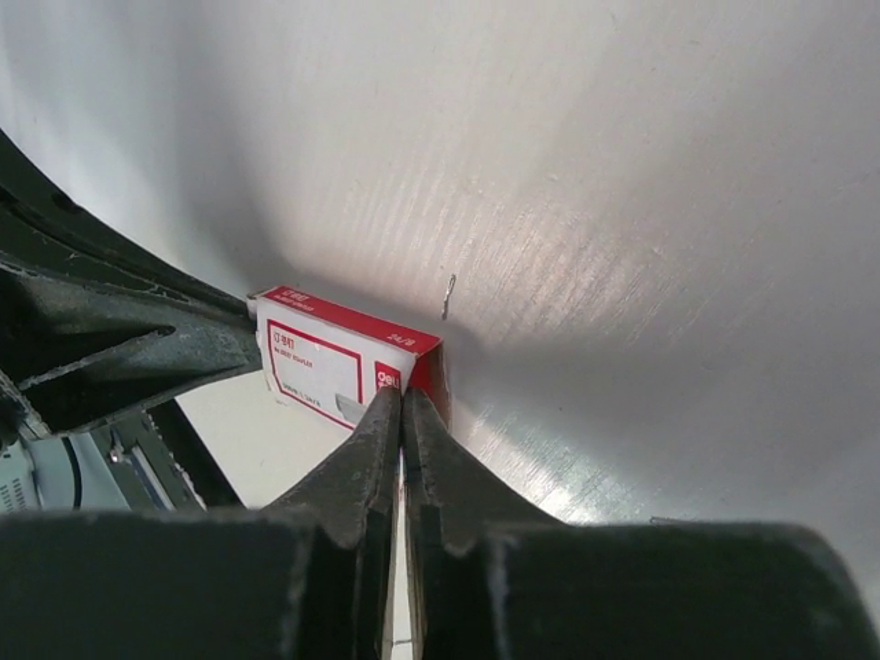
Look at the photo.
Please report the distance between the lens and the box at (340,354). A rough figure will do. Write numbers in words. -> sixteen centimetres
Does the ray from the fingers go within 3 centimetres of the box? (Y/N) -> Y
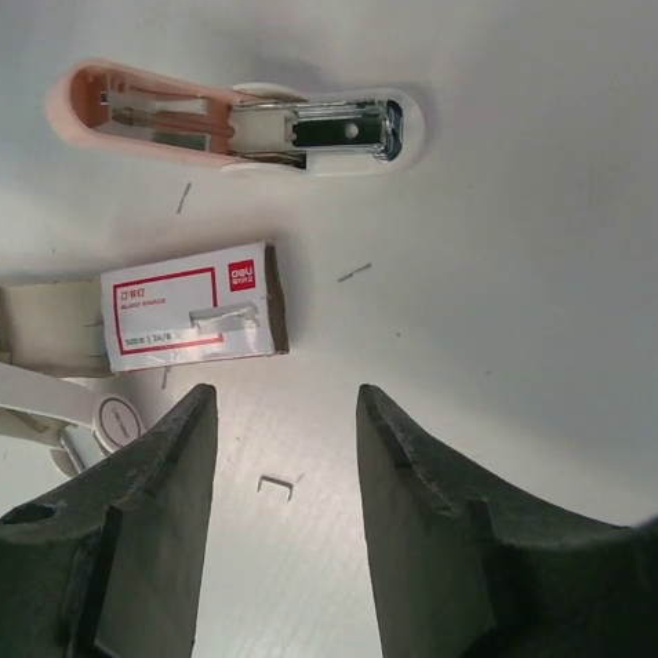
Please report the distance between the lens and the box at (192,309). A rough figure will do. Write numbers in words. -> twenty-one centimetres
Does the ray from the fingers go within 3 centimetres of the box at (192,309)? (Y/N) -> N
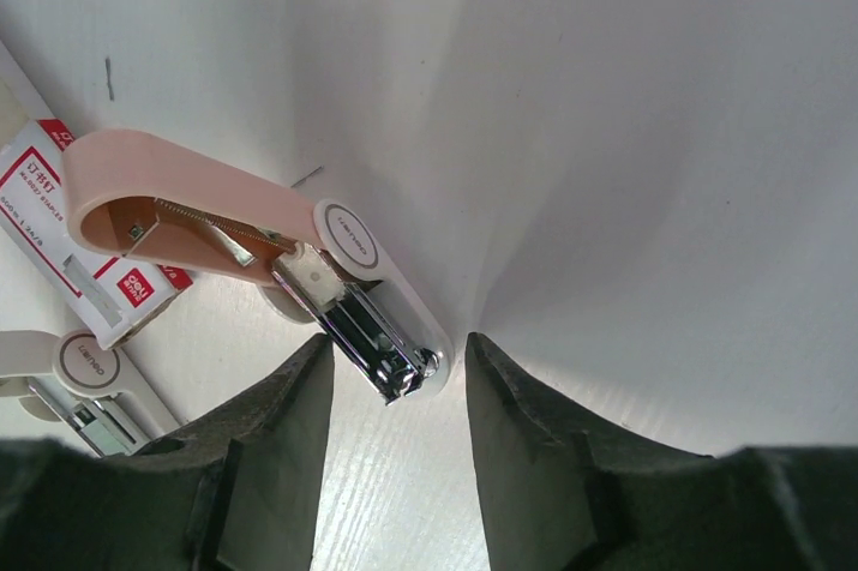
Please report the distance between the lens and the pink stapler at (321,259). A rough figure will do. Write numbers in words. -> fourteen centimetres
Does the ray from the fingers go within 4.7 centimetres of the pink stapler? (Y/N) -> Y
